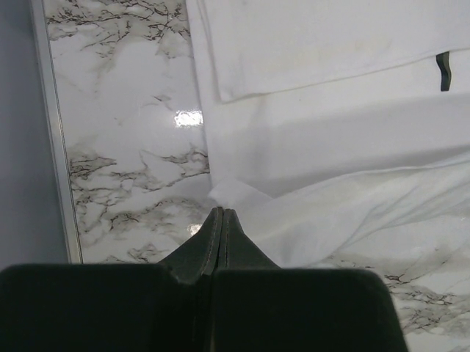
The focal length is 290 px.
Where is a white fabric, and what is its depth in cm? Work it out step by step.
Position in the image: (272, 45)
Edge pixels: (209, 50), (448, 50)
Size in the image = 448 - 209 = 239 px
Actual size ≈ 19.9 cm
Depth = focal length × actual size / size in the image = 290 × 19.9 / 239 = 24.1 cm
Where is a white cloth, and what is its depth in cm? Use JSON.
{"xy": [281, 142], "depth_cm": 24.4}
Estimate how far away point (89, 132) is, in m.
0.24
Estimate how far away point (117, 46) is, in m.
0.23
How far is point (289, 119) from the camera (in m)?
0.24
